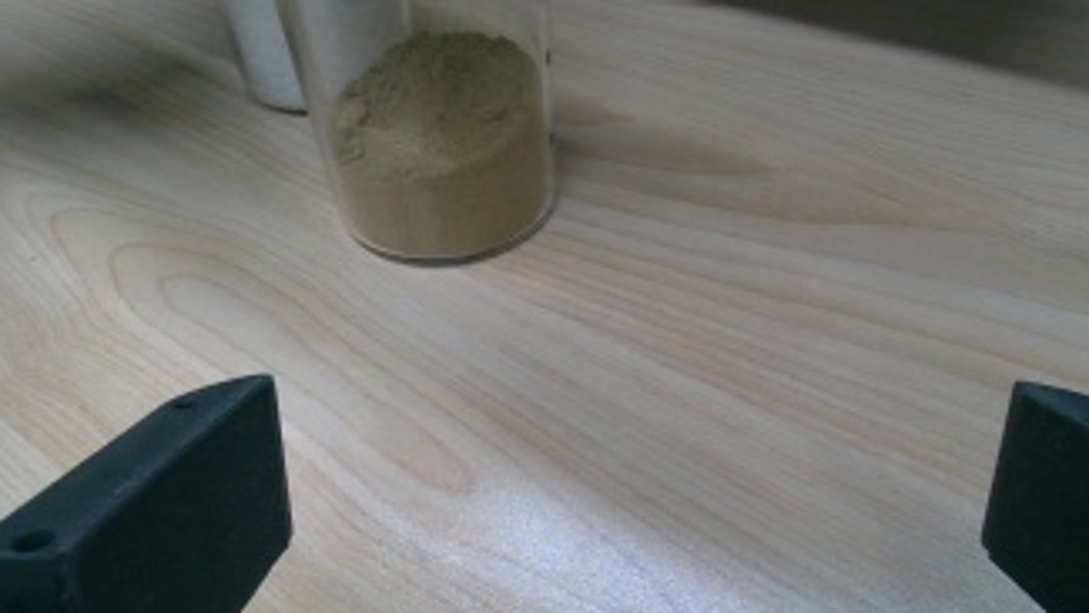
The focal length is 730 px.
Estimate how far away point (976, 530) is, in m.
0.11
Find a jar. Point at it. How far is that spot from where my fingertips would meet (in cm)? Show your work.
Where the fingertips would meet: pixel (626, 404), depth ≈ 11.2 cm
Jar: pixel (413, 21), depth ≈ 12.1 cm
Ahead = object depth - fingertip depth = 12.1 - 11.2 = 0.9 cm
Right of the fingertips ≈ -3.5 cm
Down from the fingertips ≈ -6.3 cm
Distance = sqrt(ahead^2 + right^2 + down^2) = sqrt(0.9^2 + (-3.5)^2 + (-6.3)^2) = 7.3 cm
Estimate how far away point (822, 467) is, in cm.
11.7
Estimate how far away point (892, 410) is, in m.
0.12
